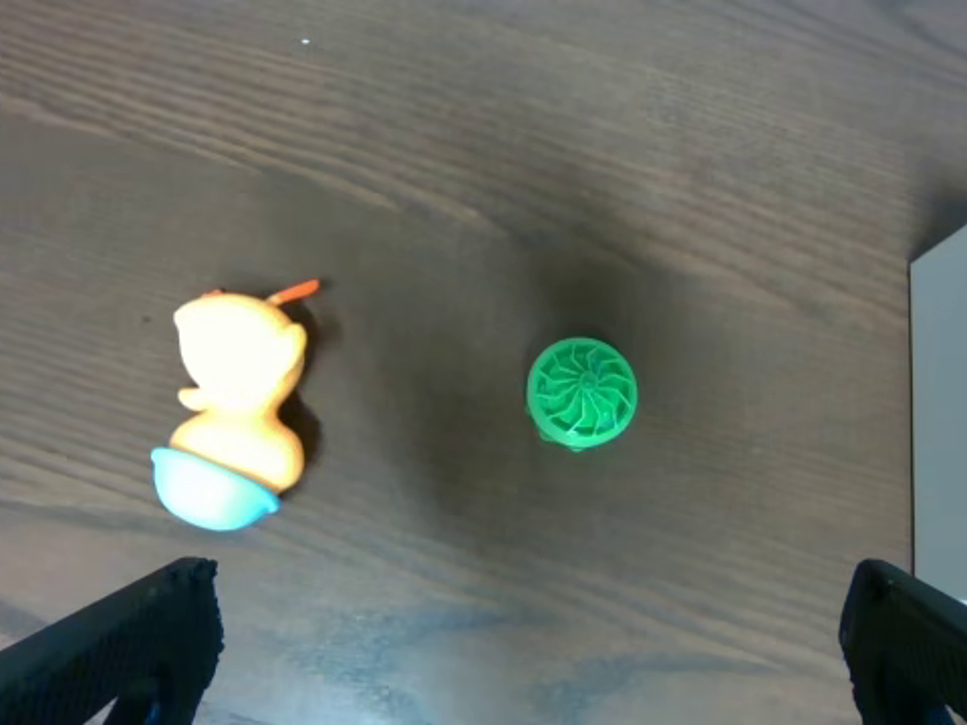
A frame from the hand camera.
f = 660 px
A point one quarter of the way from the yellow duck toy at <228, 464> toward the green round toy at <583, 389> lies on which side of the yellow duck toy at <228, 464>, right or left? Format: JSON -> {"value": "right"}
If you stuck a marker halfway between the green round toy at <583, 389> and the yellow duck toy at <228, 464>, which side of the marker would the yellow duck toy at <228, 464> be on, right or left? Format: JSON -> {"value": "left"}
